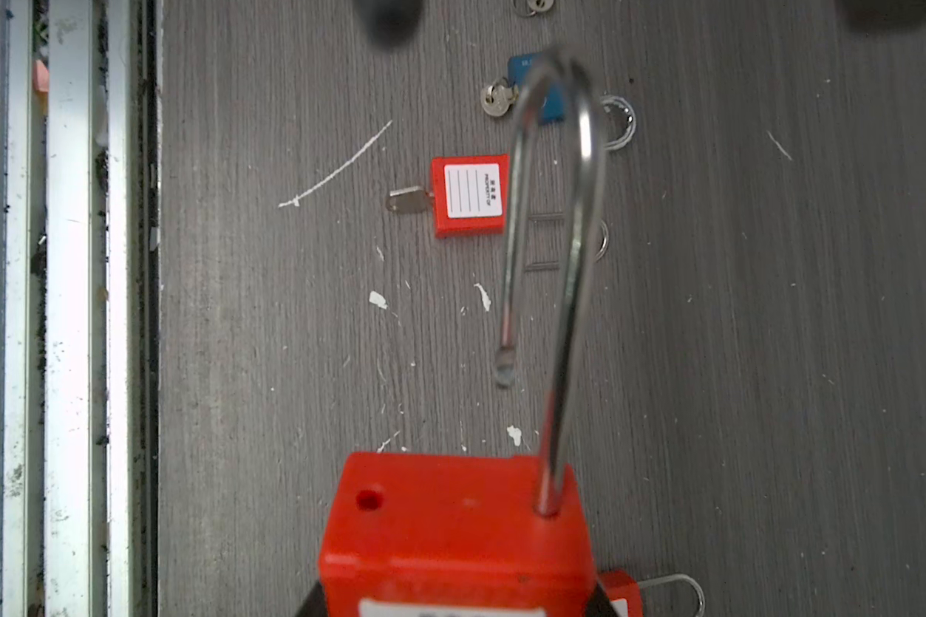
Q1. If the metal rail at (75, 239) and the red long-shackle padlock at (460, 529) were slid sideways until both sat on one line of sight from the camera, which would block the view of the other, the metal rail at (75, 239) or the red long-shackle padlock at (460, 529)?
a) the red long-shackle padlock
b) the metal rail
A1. a) the red long-shackle padlock

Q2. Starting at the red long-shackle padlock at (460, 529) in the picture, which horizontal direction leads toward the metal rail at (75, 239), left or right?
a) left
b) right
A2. a) left

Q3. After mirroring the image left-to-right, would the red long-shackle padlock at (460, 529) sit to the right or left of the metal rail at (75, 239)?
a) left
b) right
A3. a) left

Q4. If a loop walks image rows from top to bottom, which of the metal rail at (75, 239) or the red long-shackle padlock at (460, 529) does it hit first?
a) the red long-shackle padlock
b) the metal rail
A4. b) the metal rail

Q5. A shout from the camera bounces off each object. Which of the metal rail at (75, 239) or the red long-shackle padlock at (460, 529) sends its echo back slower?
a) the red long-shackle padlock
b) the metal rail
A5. b) the metal rail

